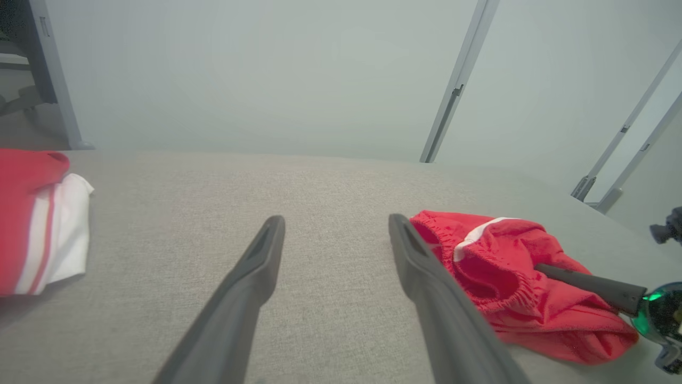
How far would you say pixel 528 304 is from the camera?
191 millimetres

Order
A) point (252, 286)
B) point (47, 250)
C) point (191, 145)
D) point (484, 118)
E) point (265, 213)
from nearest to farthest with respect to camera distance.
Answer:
point (252, 286) < point (47, 250) < point (265, 213) < point (191, 145) < point (484, 118)

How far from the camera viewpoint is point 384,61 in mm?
694

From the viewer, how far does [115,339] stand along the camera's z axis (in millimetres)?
157

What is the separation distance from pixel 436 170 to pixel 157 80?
2.066ft

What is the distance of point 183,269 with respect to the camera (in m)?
0.207

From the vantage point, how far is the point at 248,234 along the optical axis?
9.90 inches

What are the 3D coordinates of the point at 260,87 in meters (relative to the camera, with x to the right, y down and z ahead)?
(-0.194, -0.240, 0.643)

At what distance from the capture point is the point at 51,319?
157 mm

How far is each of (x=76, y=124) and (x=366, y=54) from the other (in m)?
0.709

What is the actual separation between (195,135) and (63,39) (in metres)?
0.302

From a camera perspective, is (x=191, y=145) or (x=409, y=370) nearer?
(x=409, y=370)

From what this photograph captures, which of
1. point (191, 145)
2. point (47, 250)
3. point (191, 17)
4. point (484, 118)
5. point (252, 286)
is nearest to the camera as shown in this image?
point (252, 286)

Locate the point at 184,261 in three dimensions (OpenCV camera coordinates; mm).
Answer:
(-127, 62, 214)

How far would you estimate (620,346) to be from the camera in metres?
0.194

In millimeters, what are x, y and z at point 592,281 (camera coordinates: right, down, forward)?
(220, 84, 219)

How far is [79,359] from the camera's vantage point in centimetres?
14.4

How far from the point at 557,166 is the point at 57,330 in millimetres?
1468

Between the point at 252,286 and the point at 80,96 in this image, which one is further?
the point at 80,96

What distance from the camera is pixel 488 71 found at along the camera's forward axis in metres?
0.807

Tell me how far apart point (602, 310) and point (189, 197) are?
39.6 centimetres

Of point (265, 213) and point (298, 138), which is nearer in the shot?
point (265, 213)

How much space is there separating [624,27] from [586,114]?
31.1cm
